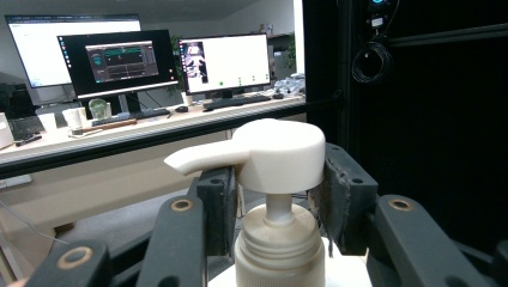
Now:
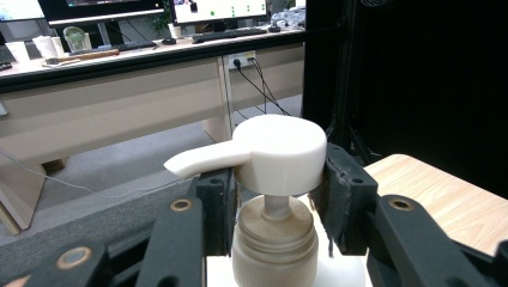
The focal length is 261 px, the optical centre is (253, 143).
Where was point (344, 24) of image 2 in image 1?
[340, 96]
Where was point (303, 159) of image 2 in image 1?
moved
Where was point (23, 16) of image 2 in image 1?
[51, 82]
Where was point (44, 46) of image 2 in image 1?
[72, 117]
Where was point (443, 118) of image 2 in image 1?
[442, 182]
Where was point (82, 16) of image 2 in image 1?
[106, 89]
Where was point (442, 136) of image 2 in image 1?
[444, 199]
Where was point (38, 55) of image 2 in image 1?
[65, 124]
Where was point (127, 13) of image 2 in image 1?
[145, 86]
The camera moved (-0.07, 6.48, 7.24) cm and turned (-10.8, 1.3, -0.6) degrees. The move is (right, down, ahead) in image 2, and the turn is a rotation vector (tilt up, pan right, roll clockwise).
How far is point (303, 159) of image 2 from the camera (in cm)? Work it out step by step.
Match in image 1: it moved, so can't triangulate
Depth by eye: about 8.0 cm
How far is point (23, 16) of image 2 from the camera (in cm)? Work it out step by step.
Match in image 1: (51, 82)
Lens distortion: small
Corrected for the turn = (51, 82) rotated by (10.8, -1.3, 0.6) degrees = (28, 23)
Parallax in y = 23 - 16 = 7 px, too small to triangulate
Depth by eye: about 321.7 cm
